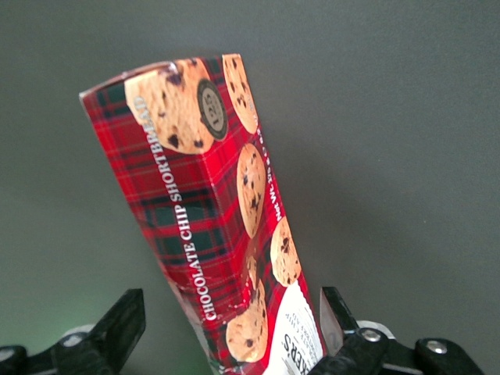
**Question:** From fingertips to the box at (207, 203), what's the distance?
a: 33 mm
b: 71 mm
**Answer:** b

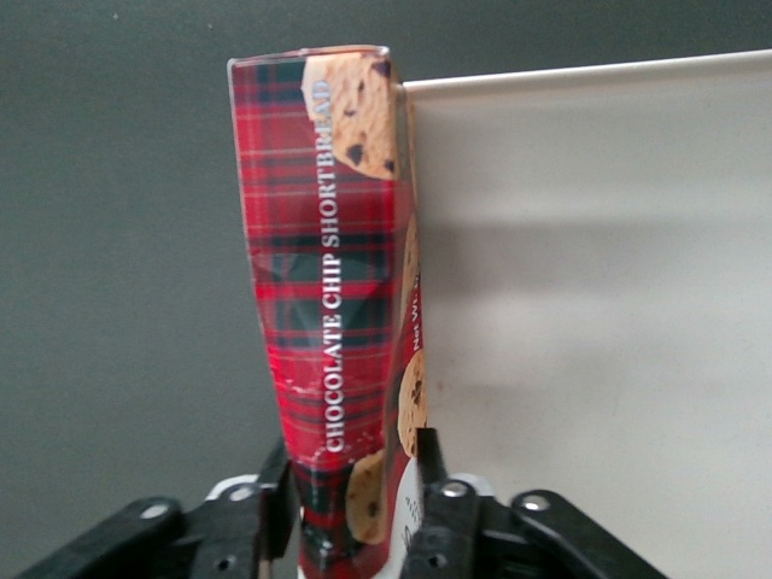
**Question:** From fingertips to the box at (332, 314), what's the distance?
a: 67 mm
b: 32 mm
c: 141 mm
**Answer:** a

